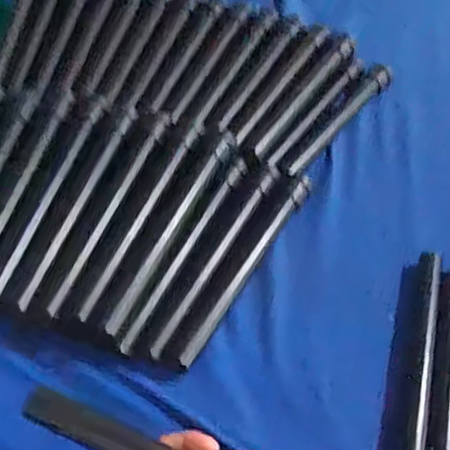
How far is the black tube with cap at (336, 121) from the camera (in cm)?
69.2
